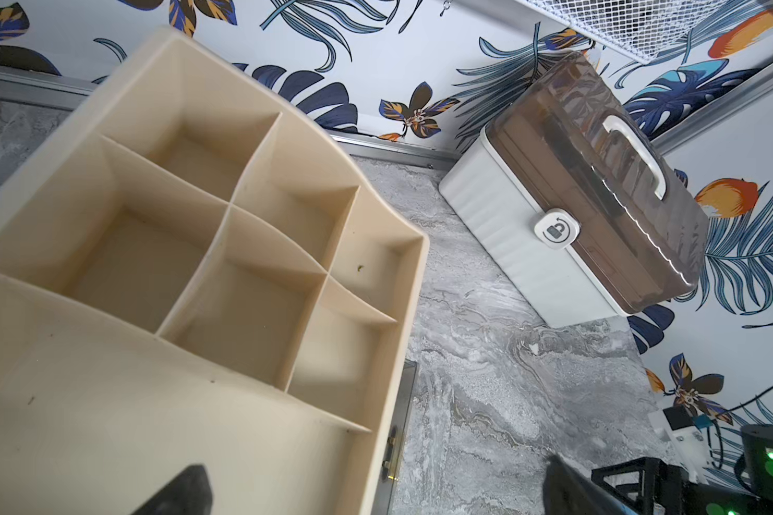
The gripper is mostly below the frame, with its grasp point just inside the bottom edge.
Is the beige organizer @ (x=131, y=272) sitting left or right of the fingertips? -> left
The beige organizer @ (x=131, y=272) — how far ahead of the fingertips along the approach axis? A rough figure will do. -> around 8 cm
